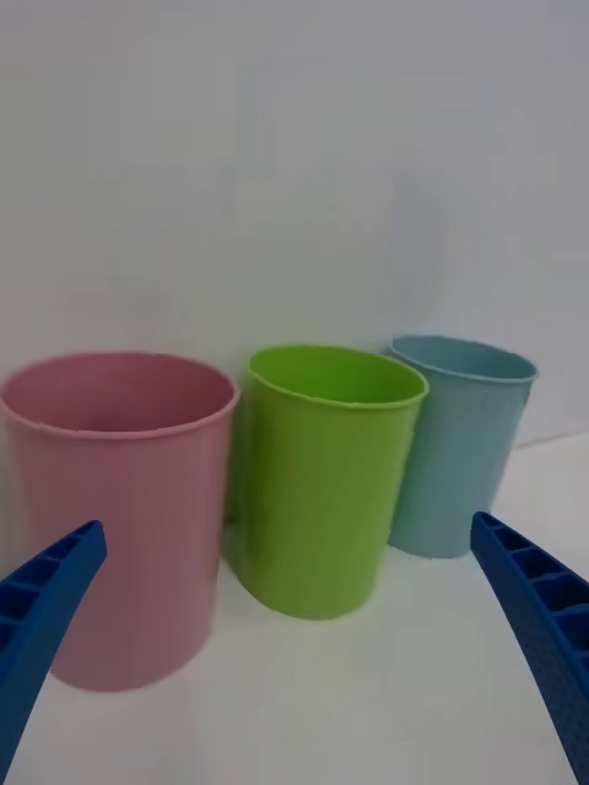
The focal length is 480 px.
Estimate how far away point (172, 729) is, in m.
0.343
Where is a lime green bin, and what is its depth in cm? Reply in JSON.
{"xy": [325, 454], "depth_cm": 38.0}
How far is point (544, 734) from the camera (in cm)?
36.6
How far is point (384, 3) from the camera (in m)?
0.417
